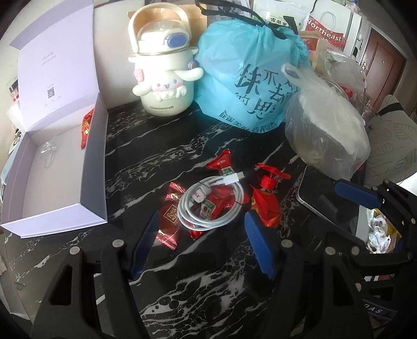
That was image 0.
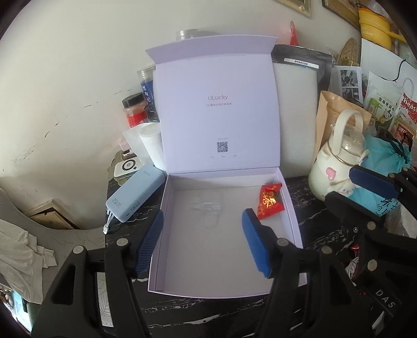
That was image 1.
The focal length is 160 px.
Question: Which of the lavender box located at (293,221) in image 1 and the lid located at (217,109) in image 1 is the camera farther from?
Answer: It would be the lid.

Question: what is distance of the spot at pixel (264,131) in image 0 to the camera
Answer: I'd estimate 25.9 cm.

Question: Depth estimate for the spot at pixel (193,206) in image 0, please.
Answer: The camera is 15.8 cm from the spot at pixel (193,206) in image 0.

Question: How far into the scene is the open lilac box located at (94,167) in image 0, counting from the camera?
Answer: 17.2 cm.

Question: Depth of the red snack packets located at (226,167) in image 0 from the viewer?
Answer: I'd estimate 19.8 cm.

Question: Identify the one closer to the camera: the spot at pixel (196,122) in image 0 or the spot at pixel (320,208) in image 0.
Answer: The nearer one is the spot at pixel (320,208) in image 0.

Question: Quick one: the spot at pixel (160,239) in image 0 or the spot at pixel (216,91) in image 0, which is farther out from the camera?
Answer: My answer is the spot at pixel (216,91) in image 0.

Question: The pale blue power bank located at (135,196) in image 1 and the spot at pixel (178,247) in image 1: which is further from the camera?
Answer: I think the pale blue power bank located at (135,196) in image 1.

